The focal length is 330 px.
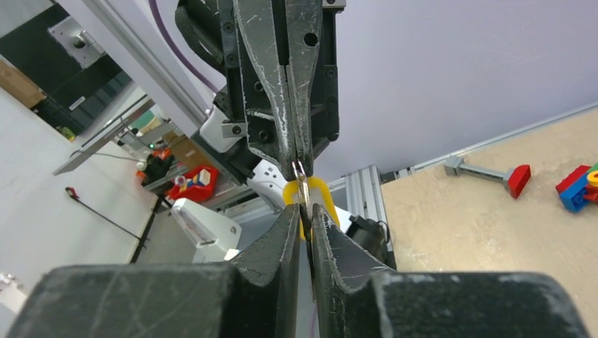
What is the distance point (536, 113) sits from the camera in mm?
713

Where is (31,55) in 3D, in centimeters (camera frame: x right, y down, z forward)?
(-71.2, -30.3, 87.9)

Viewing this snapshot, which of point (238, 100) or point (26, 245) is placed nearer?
point (238, 100)

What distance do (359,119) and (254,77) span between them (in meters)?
0.60

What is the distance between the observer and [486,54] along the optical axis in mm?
646

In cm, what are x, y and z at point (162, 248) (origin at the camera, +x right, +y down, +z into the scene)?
(-114.4, 66.5, 273.9)

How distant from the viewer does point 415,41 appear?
641 mm

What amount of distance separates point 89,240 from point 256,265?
2.95 metres

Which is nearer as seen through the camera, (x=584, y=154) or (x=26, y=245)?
(x=584, y=154)

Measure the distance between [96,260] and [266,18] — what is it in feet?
9.45

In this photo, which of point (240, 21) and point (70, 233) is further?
point (70, 233)

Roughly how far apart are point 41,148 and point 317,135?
2979mm

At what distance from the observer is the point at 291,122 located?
0.15 metres

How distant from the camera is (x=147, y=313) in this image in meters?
0.03

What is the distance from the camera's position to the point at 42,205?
2.31 metres

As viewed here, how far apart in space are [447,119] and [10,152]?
2.79 m

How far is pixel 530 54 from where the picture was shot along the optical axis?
63.6cm

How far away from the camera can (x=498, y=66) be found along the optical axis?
65.8 centimetres

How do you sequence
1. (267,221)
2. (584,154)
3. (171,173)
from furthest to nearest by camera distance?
(171,173) → (267,221) → (584,154)

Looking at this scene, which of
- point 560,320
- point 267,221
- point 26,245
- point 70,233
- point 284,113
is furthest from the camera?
point 70,233

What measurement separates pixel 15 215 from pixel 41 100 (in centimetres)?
91.1

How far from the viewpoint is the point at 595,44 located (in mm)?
614

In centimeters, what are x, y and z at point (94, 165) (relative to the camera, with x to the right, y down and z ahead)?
(-175.3, -3.2, 281.2)
